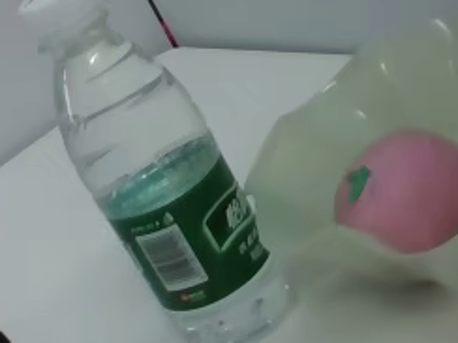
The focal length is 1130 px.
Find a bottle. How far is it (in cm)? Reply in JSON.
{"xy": [158, 192], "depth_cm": 48.0}
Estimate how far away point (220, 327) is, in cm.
51.1
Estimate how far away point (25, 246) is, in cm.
74.7
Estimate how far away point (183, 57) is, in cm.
92.4
